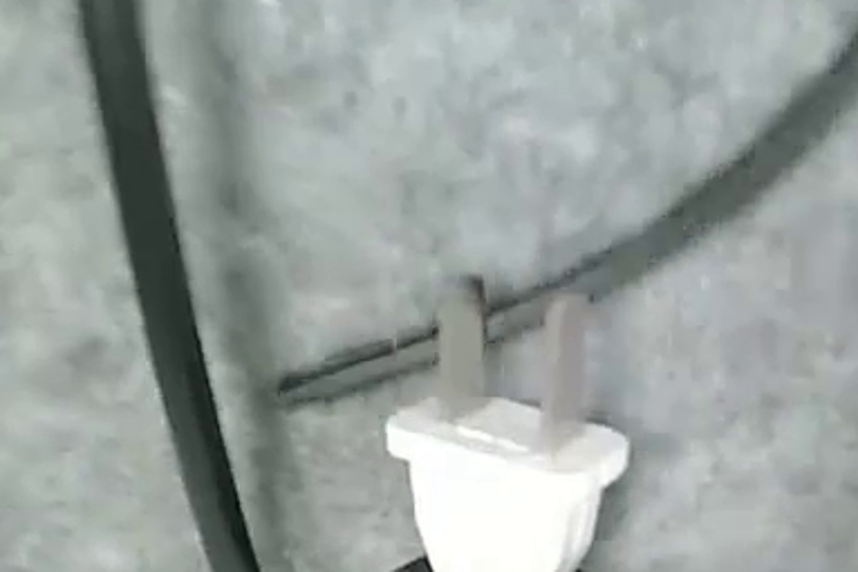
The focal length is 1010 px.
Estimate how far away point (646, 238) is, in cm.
11.1
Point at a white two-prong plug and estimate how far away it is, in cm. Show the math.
Location: (511, 476)
Opposite edges: (419, 531), (616, 479)
Apparent size = √((616 − 419)² + (531 − 479)²) = 204 px
Actual size ≈ 2.3 cm
Distance = focal length × actual size ÷ apparent size = 1010 × 2.3 ÷ 204 = 11.4 cm
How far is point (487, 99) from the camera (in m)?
0.104
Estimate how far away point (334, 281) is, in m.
0.111
